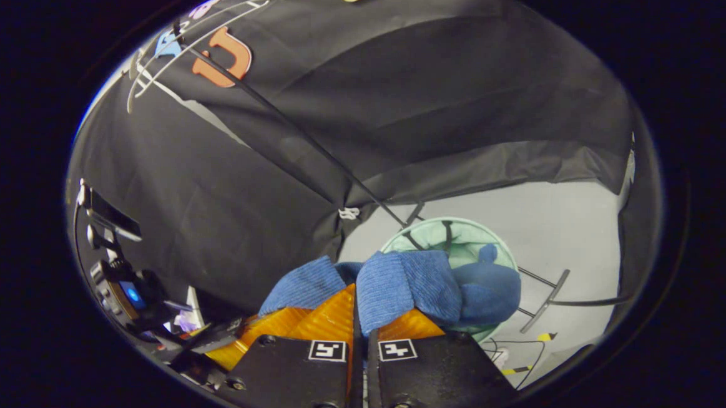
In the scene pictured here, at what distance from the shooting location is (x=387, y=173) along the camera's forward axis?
2.903 feet

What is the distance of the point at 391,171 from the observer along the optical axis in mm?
874

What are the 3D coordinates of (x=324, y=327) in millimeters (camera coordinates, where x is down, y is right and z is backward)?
(69, -19, -80)

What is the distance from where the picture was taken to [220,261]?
82.3 centimetres

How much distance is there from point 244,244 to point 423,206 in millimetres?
982

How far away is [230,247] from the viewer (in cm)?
88.1

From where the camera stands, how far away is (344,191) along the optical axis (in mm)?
953

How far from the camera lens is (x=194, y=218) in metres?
0.78

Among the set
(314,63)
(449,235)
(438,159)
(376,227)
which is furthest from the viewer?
(376,227)

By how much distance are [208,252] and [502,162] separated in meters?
1.48

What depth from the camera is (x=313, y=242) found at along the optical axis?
1.17m

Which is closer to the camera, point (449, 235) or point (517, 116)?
point (449, 235)

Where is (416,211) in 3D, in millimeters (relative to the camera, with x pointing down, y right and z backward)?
(40, 264, -957)

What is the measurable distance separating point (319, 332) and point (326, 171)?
0.81m

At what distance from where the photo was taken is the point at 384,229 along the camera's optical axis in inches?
42.01

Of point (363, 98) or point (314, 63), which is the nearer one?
point (314, 63)

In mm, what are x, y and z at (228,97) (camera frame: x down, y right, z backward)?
(-423, -462, -480)

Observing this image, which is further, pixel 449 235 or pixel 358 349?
pixel 449 235

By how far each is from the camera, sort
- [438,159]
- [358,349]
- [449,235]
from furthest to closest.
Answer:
1. [438,159]
2. [449,235]
3. [358,349]

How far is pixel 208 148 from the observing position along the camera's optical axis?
2.121ft

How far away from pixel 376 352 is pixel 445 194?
2.896 ft

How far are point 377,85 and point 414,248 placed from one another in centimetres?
50.7

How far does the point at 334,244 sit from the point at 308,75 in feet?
3.28
